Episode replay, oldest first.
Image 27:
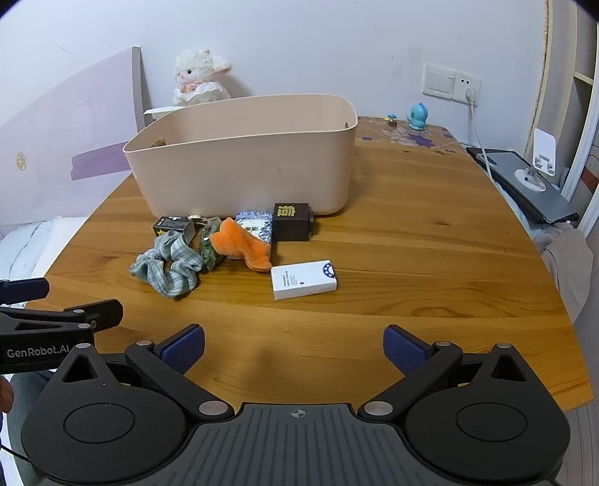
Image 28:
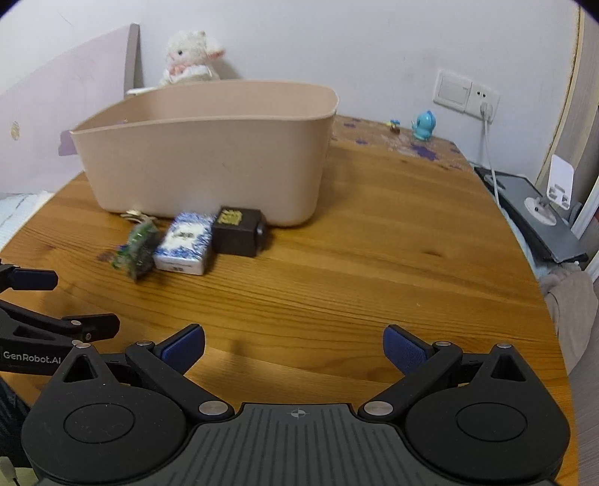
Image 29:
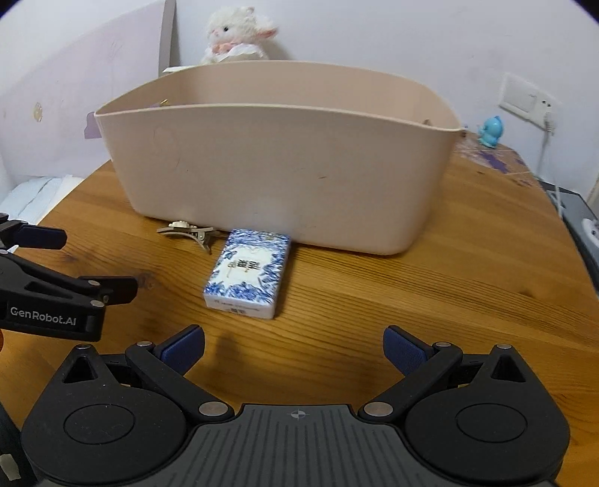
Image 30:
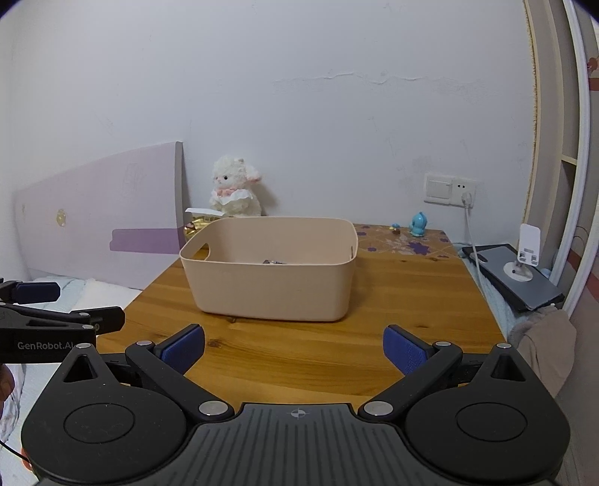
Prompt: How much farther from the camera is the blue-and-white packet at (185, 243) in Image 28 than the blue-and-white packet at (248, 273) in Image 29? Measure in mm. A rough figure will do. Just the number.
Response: 48

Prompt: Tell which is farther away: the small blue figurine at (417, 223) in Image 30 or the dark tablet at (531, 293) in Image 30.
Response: small blue figurine

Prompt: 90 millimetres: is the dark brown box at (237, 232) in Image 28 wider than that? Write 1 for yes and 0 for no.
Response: 0

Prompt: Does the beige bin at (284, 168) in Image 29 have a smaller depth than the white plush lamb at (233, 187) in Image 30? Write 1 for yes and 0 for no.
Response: 1

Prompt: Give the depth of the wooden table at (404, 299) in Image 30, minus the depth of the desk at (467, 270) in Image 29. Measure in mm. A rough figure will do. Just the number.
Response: 287

